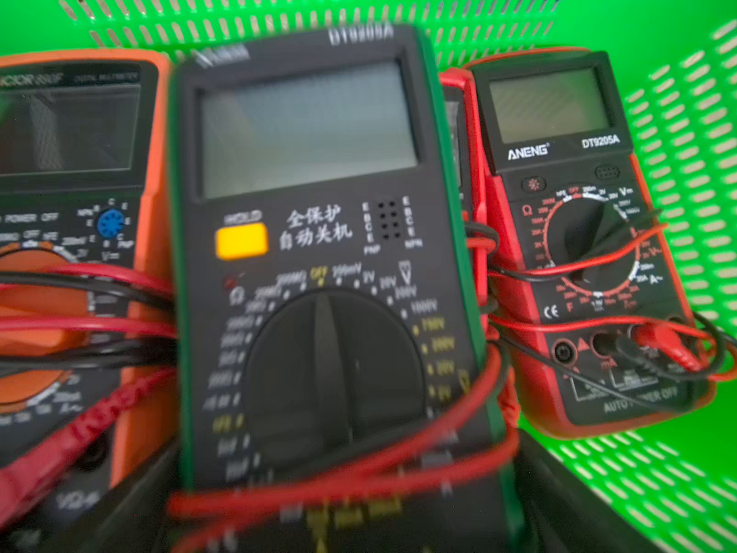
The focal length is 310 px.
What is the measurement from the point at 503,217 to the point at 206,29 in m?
0.17

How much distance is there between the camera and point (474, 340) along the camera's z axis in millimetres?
80

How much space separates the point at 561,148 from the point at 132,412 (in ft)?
0.69

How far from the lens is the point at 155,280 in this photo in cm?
10.0

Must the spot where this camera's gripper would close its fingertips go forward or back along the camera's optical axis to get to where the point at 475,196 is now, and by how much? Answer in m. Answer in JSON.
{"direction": "forward", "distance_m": 0.062}

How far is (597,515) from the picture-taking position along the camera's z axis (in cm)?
6.9

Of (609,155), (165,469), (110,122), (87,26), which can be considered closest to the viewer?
(165,469)

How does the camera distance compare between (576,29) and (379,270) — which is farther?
(576,29)

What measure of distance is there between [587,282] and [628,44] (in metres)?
0.14

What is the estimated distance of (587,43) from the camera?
179 millimetres

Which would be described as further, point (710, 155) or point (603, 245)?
point (710, 155)

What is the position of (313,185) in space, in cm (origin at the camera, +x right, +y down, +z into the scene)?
(-1.6, -2.4, 8.6)

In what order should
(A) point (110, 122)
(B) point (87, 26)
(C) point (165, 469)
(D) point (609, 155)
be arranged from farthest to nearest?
1. (D) point (609, 155)
2. (B) point (87, 26)
3. (A) point (110, 122)
4. (C) point (165, 469)

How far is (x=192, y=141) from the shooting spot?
0.281ft

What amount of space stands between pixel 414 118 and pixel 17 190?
0.445ft

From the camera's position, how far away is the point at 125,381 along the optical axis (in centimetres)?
9.2

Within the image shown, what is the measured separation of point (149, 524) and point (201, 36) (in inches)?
7.33

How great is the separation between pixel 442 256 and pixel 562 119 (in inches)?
5.39

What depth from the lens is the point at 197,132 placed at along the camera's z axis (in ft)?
0.28

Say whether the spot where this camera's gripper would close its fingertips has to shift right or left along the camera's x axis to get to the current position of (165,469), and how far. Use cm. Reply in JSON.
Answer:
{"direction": "left", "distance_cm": 4.5}

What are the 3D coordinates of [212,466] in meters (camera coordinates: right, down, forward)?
(-0.036, 0.041, 0.071)

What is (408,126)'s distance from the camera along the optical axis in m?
0.09

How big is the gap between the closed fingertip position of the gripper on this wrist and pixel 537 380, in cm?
9.7

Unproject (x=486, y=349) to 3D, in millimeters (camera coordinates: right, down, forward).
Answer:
(30, 18, 82)

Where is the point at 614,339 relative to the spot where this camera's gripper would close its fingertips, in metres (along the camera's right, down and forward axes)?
(0.113, -0.022, 0.047)

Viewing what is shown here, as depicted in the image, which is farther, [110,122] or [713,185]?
[713,185]

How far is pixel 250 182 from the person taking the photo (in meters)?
0.09
